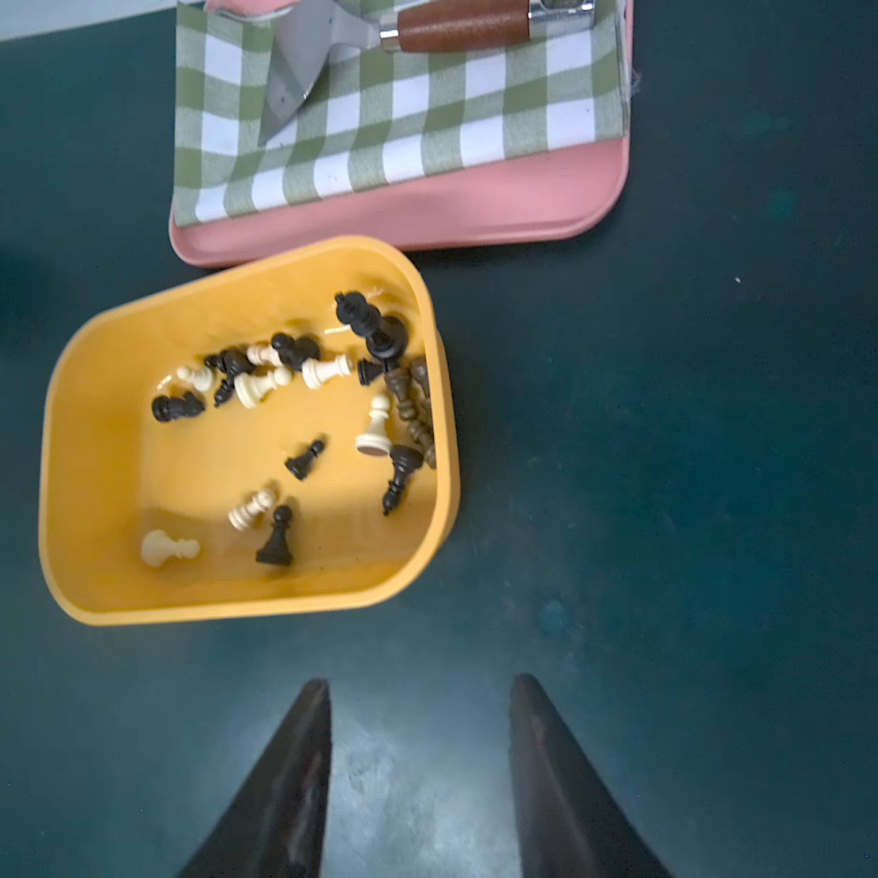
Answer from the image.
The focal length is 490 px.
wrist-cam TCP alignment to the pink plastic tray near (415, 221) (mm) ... 4 to the right, 60 up
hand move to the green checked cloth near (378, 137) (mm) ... 19 to the left, 104 up, 295 forward
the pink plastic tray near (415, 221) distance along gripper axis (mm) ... 260
